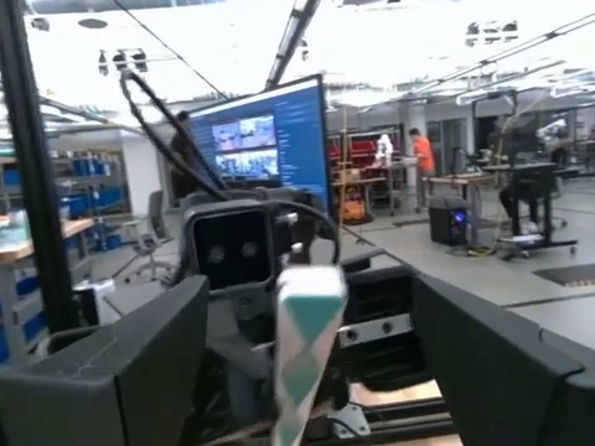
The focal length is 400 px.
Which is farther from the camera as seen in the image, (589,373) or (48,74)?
(48,74)

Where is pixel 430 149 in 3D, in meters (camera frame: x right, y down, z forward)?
(1.948, -1.084, 6.025)

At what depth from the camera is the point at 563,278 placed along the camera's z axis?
3.830 m

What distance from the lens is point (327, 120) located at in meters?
1.106

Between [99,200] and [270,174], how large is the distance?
16.142 ft

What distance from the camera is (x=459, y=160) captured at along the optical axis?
5.877 meters

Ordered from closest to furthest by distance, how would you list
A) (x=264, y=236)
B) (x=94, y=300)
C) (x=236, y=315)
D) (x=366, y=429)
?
(x=236, y=315) → (x=264, y=236) → (x=366, y=429) → (x=94, y=300)

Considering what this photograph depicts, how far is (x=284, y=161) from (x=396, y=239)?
15.285 ft

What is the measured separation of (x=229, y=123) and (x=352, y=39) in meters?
4.218

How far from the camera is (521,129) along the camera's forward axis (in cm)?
487.0

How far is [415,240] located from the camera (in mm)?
5521

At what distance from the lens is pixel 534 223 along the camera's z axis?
4.822 meters

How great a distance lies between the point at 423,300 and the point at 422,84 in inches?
252.71

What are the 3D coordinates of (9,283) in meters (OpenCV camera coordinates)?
(-1.466, 0.305, 1.942)

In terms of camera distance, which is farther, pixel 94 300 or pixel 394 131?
pixel 394 131

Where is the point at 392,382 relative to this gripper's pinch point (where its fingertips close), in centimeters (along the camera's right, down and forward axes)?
(4.6, 6.5, 10.7)

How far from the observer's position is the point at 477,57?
5.656m

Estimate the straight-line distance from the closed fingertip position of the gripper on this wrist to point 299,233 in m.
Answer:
0.128

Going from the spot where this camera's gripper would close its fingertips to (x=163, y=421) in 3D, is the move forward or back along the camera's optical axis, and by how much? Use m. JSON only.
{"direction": "back", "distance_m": 0.037}

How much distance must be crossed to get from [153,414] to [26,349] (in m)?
2.469

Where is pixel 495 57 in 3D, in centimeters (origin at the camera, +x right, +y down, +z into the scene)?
(268.2, -225.3, 560.8)

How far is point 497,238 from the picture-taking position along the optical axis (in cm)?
486.7

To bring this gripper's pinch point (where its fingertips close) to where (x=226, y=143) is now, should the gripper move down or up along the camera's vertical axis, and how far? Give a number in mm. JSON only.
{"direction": "up", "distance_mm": 311}

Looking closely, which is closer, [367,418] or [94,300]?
[367,418]

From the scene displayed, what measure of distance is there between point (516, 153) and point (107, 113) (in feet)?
17.081

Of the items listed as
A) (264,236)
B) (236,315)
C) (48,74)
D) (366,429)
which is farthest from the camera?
(48,74)

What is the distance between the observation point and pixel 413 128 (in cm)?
609.2
